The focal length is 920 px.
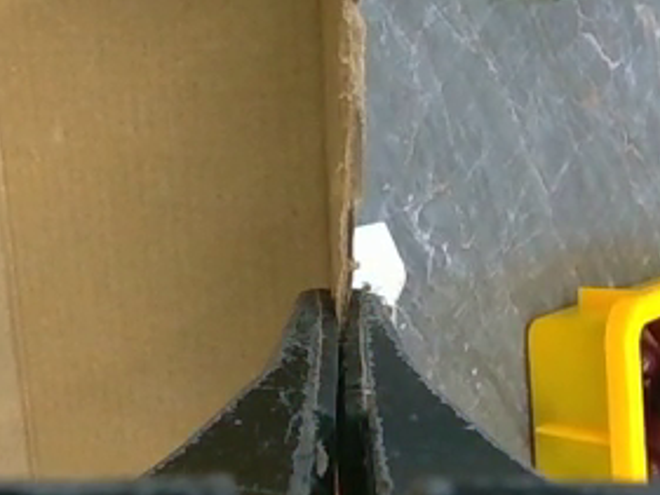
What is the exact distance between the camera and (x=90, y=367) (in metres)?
0.187

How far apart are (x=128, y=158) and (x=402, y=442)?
0.105 m

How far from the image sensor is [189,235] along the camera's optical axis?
17.7 centimetres

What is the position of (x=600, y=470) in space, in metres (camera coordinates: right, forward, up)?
(0.122, 0.415, -0.100)

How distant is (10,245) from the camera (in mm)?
186

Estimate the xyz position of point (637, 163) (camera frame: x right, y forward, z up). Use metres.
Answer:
(0.179, 0.528, 0.049)

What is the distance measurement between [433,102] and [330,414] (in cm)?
30.8

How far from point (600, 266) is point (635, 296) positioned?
0.091 m

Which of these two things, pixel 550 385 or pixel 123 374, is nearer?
pixel 123 374

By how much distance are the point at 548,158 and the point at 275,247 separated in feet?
1.022

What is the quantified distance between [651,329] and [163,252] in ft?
1.130

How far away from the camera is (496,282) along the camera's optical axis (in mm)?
428

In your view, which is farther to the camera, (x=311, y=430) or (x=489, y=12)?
(x=489, y=12)

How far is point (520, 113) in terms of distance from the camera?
44.0 cm

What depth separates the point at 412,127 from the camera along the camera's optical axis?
38.2cm

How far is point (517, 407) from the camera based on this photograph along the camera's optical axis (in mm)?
443

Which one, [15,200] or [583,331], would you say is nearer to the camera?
[15,200]

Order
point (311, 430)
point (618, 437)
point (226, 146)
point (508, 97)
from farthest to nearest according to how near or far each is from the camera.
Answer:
point (508, 97) → point (618, 437) → point (226, 146) → point (311, 430)

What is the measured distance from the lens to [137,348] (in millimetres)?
184

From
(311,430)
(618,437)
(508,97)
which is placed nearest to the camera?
(311,430)

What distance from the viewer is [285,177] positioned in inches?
6.70

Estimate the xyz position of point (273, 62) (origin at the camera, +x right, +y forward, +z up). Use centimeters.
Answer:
(-1.0, 16.5, 3.4)

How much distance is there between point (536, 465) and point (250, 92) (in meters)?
0.332
